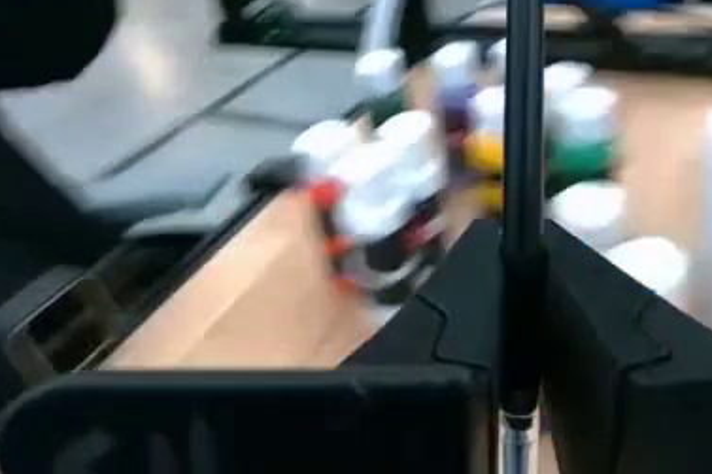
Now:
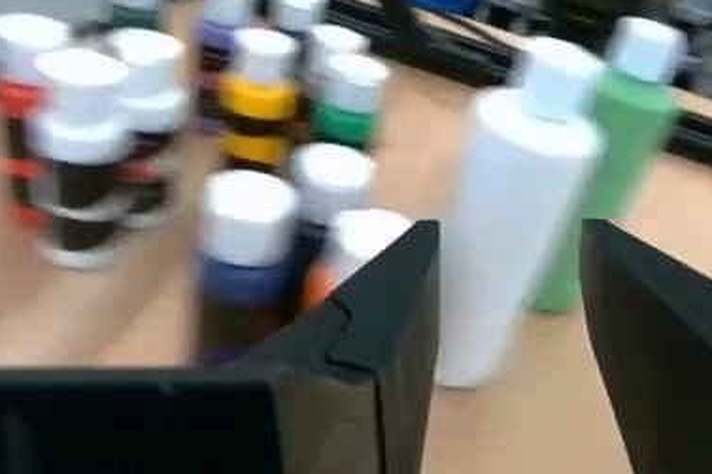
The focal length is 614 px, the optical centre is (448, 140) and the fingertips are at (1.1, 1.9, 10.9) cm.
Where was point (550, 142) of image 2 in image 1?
out of view
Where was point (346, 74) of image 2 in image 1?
[577, 111]
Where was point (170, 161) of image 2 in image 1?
[440, 217]
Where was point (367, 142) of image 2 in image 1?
[610, 166]
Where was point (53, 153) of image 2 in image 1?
[357, 232]
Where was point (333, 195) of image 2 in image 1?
[593, 234]
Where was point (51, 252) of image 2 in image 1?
[370, 315]
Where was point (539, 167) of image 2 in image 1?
out of view
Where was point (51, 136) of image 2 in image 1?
[354, 219]
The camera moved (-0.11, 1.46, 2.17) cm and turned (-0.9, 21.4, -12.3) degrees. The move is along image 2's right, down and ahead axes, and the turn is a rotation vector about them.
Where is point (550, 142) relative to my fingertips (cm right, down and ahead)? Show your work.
In image 1: out of view, so can't triangulate
Estimated depth ~ 21.8 cm
Right of the camera = (x - centre x) * depth / focal length = (550 - 448) * 21.8 / 614 = 3.6 cm
Down from the camera = (y - centre y) * depth / focal length = (142 - 140) * 21.8 / 614 = 0.1 cm
Offset = (right, down, depth) - fingertips = (3.6, 0.1, 21.8) - (1.1, 1.9, 10.9) = (2.5, -1.8, 10.9) cm
Is that point where the fingertips would close? no
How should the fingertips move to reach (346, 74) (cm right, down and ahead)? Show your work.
In image 1: (577, 111)
Lens distortion: small
Without the rotation = (577, 111) rotated by (0.9, -21.4, 12.3) degrees = (351, 105)
Disparity in y = 105 - 74 = 31 px
Pixels from centre = 105 - 140 = -35 px
Depth = (focal length * move down - pixels from centre * move ahead) / disparity = (614 * 1.46 - (-35) * 2.17) / 31 = (896.44 - (-75.95)) / 31 = 972.39 / 31 = 31.4 cm
Right of the camera = (x - centre x) * depth / focal length = (346 - 448) * 31.4 / 614 = -5.2 cm
Down from the camera = (y - centre y) * depth / focal length = (74 - 140) * 31.4 / 614 = -3.4 cm
Offset = (right, down, depth) - fingertips = (-5.2, -3.4, 31.4) - (1.1, 1.9, 10.9) = (-6.3, -5.3, 20.5) cm
Is that point where the fingertips would close? no
